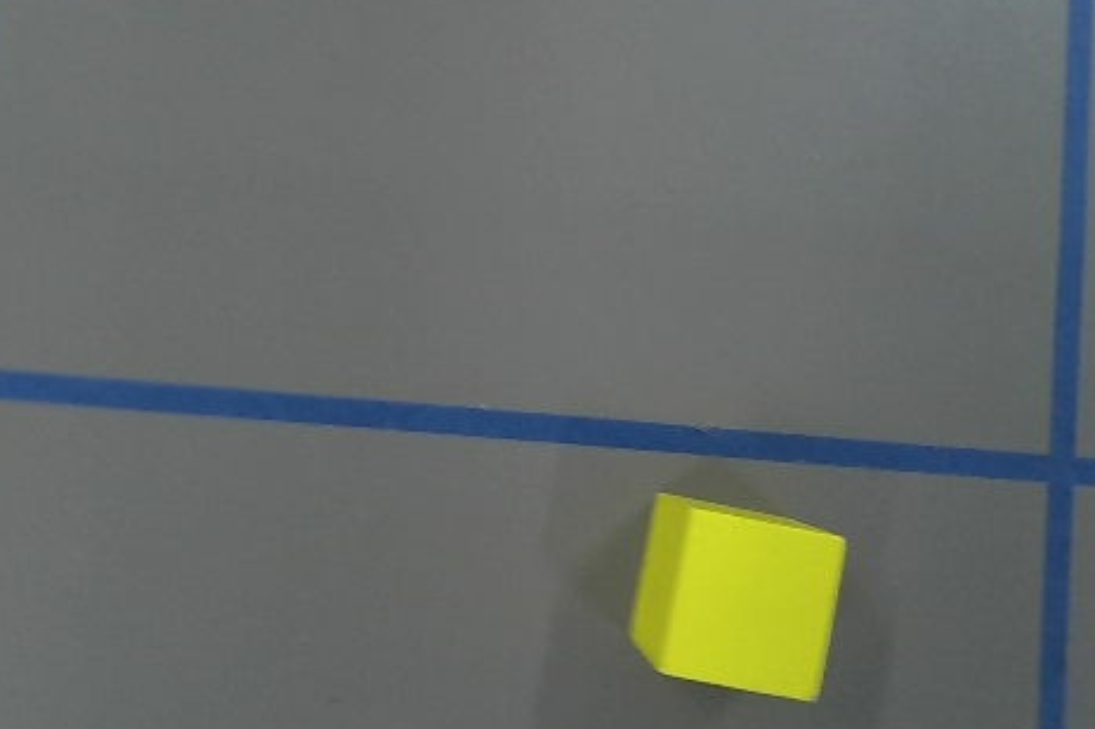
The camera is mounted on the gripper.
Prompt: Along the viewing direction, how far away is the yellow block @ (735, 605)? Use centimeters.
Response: 33cm

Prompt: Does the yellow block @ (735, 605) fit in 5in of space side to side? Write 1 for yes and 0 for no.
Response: 1

